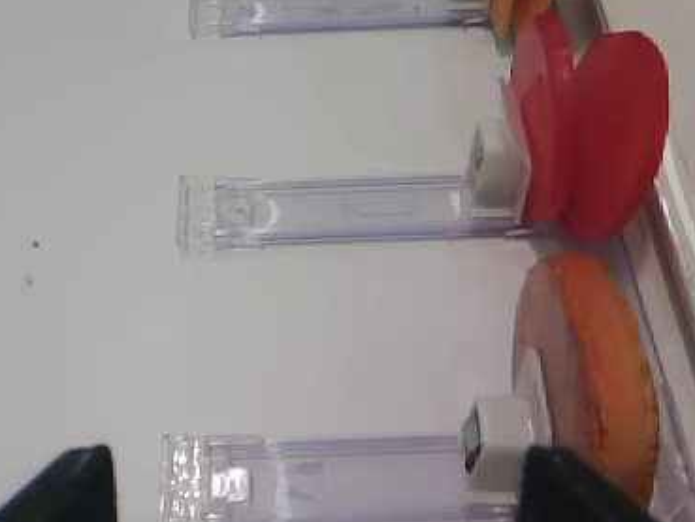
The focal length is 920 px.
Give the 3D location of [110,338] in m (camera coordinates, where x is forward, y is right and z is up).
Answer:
(0.373, -0.097, -0.032)

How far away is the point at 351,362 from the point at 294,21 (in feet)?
0.682

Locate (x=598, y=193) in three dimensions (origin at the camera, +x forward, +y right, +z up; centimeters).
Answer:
(35.6, 9.5, 2.6)

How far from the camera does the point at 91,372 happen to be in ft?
1.193

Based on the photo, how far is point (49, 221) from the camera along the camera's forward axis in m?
0.409

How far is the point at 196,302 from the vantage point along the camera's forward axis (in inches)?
15.07

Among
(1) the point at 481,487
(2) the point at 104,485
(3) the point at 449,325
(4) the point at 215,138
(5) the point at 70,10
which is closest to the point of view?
(2) the point at 104,485

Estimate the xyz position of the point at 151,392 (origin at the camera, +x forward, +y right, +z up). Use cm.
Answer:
(35.8, -7.7, -5.2)

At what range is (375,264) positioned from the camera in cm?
39.4

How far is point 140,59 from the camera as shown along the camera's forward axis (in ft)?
1.549

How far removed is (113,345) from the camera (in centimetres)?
37.0

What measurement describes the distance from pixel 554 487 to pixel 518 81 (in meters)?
0.297

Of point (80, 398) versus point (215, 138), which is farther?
point (215, 138)

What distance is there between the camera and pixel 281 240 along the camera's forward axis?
40.1cm

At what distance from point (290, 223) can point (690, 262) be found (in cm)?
16.9

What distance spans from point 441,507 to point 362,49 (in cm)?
24.3

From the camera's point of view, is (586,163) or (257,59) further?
(257,59)

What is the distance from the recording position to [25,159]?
43.2 centimetres

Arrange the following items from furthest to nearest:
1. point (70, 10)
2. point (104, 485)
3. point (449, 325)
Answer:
point (70, 10) → point (449, 325) → point (104, 485)

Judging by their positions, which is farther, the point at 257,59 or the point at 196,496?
the point at 257,59

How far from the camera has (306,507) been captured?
0.330m

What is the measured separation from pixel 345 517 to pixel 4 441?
13.3 centimetres

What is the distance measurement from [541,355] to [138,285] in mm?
177
